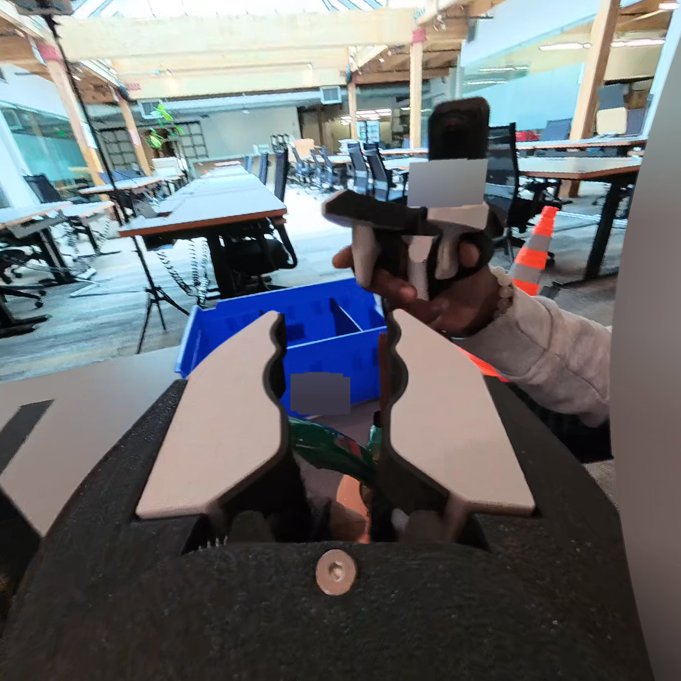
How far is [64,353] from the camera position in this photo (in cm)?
217.4

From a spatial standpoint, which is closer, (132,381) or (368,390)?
(368,390)

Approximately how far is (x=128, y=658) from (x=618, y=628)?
0.214 ft

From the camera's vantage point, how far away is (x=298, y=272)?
313.0 cm

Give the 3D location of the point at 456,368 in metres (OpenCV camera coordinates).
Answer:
(0.032, 0.008, 0.096)

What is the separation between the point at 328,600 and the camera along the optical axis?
0.155ft

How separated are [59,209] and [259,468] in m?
4.26

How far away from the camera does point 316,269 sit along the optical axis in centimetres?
319.2

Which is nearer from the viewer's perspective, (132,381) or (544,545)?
(544,545)

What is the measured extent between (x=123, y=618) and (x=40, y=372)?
8.630 ft

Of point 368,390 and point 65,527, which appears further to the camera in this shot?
point 368,390

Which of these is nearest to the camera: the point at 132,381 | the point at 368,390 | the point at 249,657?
the point at 249,657

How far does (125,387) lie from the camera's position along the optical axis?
528mm

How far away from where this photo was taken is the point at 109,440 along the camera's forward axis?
0.43m

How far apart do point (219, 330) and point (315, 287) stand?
165 millimetres

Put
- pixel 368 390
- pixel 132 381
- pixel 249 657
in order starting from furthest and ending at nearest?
pixel 132 381
pixel 368 390
pixel 249 657

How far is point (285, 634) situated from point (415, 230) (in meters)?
0.24

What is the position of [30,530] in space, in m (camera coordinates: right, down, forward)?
(-0.162, 0.099, 0.176)

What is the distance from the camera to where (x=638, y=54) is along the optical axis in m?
4.66

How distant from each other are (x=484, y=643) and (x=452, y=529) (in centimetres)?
2.2

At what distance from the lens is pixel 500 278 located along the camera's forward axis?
28.9 centimetres

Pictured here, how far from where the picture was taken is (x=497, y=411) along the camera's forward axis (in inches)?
3.23

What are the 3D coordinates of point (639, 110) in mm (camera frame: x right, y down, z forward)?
(3170, -2454, 3617)
